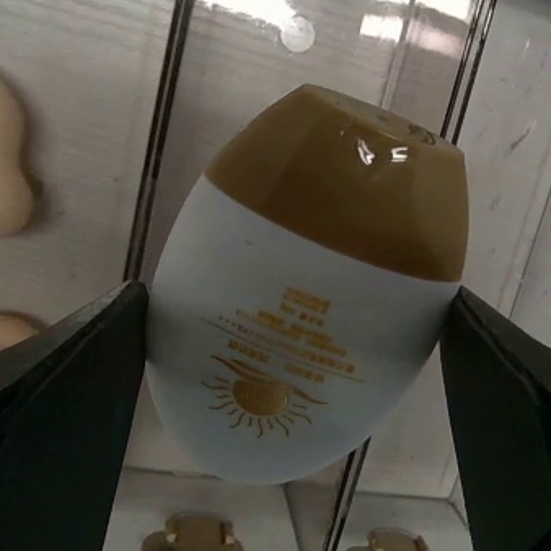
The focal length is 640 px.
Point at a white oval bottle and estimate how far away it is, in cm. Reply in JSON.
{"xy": [305, 286], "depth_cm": 11.5}
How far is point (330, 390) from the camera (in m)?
0.126
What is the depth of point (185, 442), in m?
0.140
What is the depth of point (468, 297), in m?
0.134
